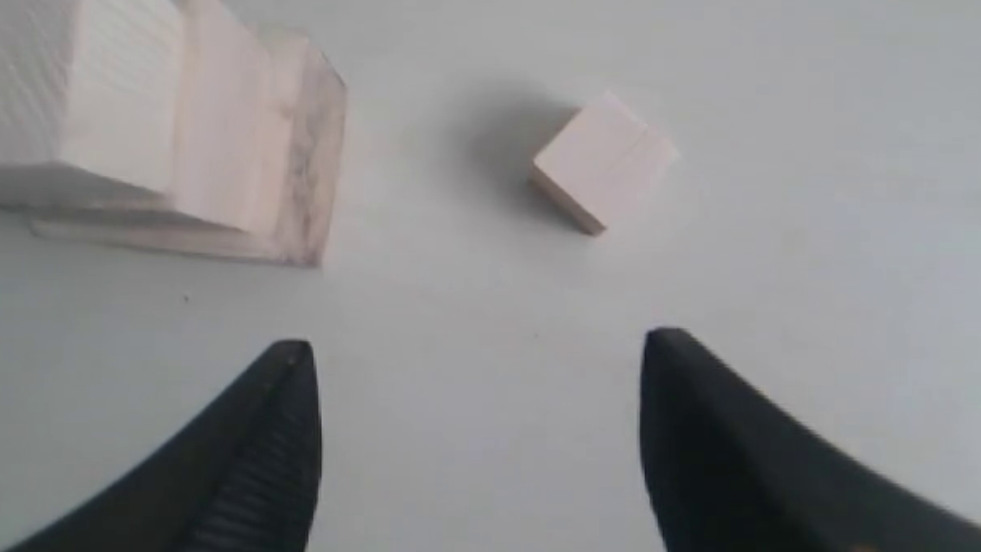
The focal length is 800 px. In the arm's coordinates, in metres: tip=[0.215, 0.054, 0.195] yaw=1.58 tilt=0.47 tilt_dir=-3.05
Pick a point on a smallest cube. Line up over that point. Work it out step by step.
Smallest cube: at (608, 157)
Spot straight below the gripper: (481, 309)
Error right in the image ≈ 0.047 m
Error up in the image ≈ 0.059 m
Image right, in the arm's axes = (cos(yaw), sin(yaw)) = (cos(1.58), sin(1.58)) = (-0.009, 1.000)
Image up, in the arm's axes = (-sin(yaw), cos(yaw)) = (-1.000, -0.009)
Move = error right × image right + error up × image up = 0.047 × (-0.009, 1.000) + 0.059 × (-1.000, -0.009) = (-0.059, 0.046) m
Goal = tip + move = (0.215, 0.054) + (-0.059, 0.046) = (0.156, 0.100) m
Length of the move = √((-0.059)² + 0.046²) = 0.075 m
Lined up before moving (within 0.02 m)? 0.075 ≥ 0.02, so no
